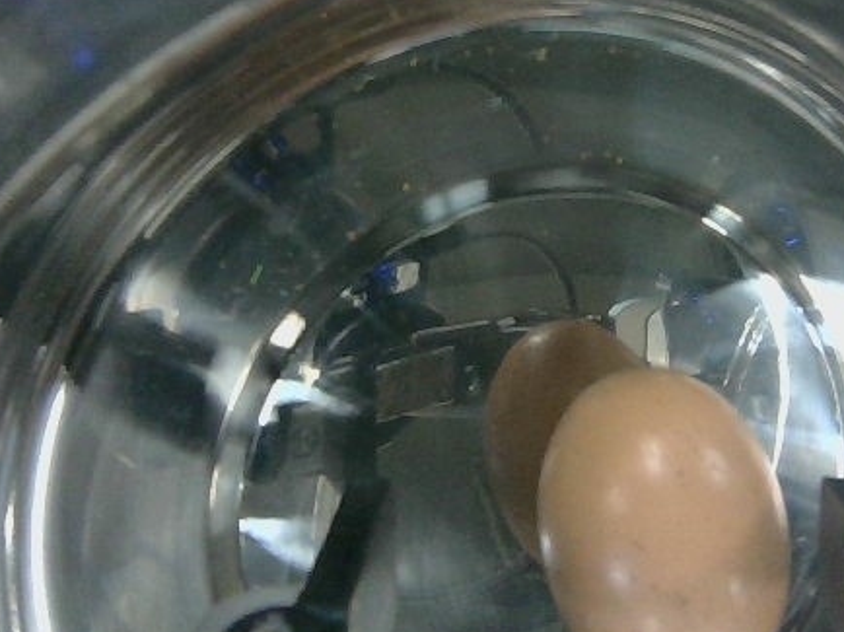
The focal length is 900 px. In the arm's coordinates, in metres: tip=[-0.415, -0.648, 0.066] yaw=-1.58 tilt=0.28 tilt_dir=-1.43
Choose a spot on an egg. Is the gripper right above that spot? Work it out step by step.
Egg: pixel (660, 502)
Where the gripper would land: (603, 516)
Gap right in the image ≈ -0.001 m
Gap up in the image ≈ 0.014 m
Image right, in the arm's axes = (cos(yaw), sin(yaw)) = (cos(-1.58), sin(-1.58)) = (-0.009, -1.000)
Image up, in the arm's axes = (-sin(yaw), cos(yaw)) = (1.000, -0.009)
Move = gap right * image right + gap up * image up = -0.001 * (-0.009, -1.000) + 0.014 * (1.000, -0.009) = (0.014, 0.001) m
New position = tip + move = (-0.415, -0.648) + (0.014, 0.001) = (-0.401, -0.647) m
Distance to move = sqrt(0.014^2 + 0.001^2) = 0.014 m
Lined up (within 0.02 m)? 0.014 < 0.02, so yes
